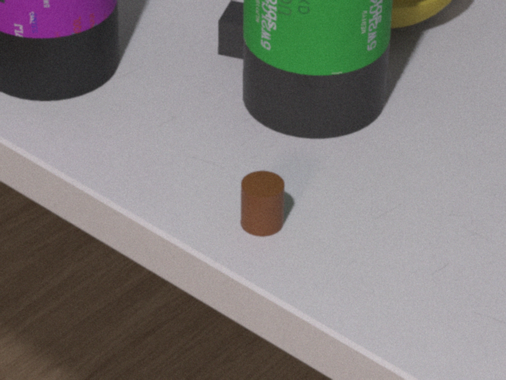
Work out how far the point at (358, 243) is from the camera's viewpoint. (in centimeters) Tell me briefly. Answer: 96.6 centimetres, roughly.
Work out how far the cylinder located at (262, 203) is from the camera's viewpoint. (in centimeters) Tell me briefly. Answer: 95.7 centimetres, roughly.
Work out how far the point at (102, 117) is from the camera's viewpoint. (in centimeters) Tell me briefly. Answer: 104.4 centimetres, roughly.
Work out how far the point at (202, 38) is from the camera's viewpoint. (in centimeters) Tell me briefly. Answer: 110.4 centimetres, roughly.
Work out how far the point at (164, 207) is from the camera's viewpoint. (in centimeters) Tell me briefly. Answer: 98.6 centimetres, roughly.
